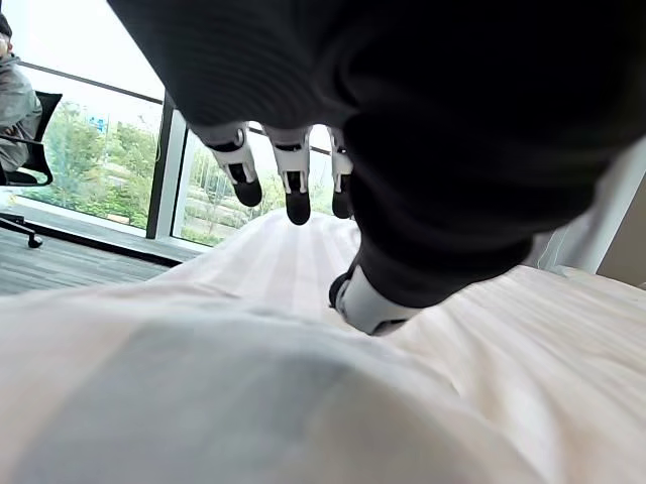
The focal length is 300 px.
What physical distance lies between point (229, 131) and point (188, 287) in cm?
12.3

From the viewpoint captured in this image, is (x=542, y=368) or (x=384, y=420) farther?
(x=542, y=368)

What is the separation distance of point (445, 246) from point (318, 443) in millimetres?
89

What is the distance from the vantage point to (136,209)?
220.4 centimetres

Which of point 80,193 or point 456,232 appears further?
point 80,193

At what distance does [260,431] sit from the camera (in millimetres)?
111

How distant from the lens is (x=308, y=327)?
0.183 m

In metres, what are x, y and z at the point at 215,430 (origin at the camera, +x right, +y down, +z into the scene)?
(-0.040, 0.062, 0.107)

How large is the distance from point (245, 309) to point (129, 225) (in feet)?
8.160

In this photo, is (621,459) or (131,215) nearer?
(621,459)

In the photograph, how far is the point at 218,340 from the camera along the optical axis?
0.155 meters

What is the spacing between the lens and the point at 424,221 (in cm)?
6.0

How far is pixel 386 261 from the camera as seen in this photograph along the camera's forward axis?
0.077 meters

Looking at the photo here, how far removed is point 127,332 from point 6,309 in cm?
5.7

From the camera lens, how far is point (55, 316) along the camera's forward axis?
0.455 feet

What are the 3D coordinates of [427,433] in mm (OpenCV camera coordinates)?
(42, 78, 133)

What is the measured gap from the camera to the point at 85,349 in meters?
0.127

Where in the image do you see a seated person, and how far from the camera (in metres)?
[11, 105], 1.324 metres
